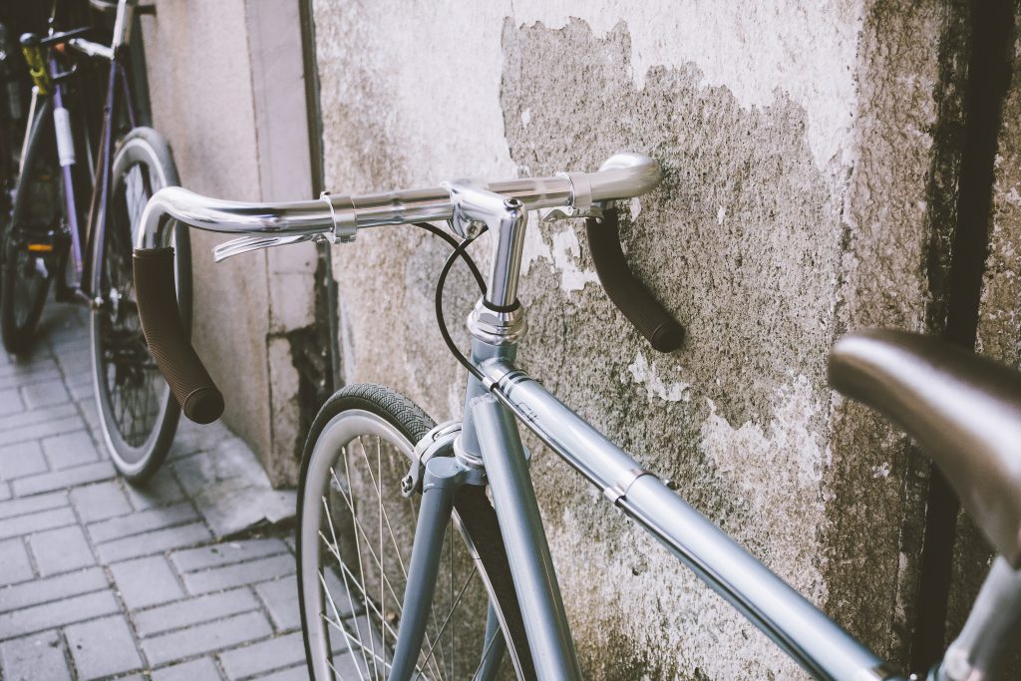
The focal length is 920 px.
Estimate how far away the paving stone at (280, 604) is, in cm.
300.2
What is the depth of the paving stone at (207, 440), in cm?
395.5
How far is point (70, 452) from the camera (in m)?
3.932
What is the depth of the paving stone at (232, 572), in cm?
313.1
